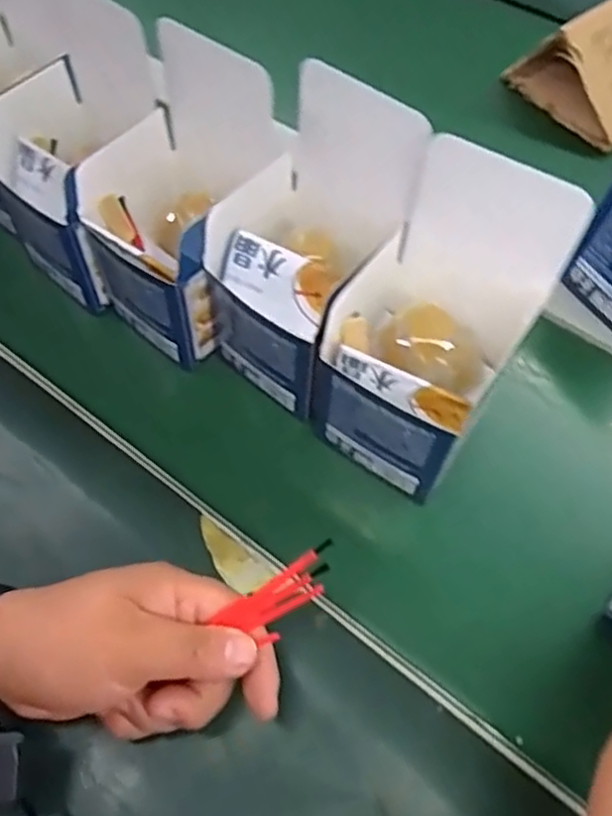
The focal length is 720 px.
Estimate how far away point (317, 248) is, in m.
0.367
